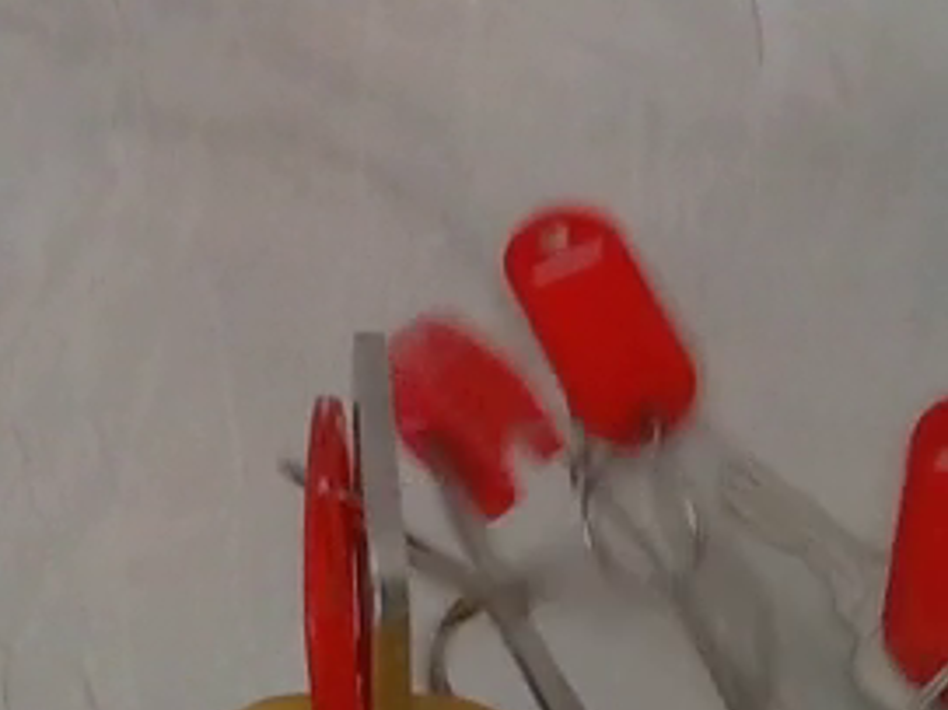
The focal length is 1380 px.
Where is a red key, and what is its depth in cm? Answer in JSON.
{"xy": [596, 316], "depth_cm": 24.3}
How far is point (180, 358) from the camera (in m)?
0.276
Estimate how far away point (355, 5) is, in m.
0.294
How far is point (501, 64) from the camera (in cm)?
27.5
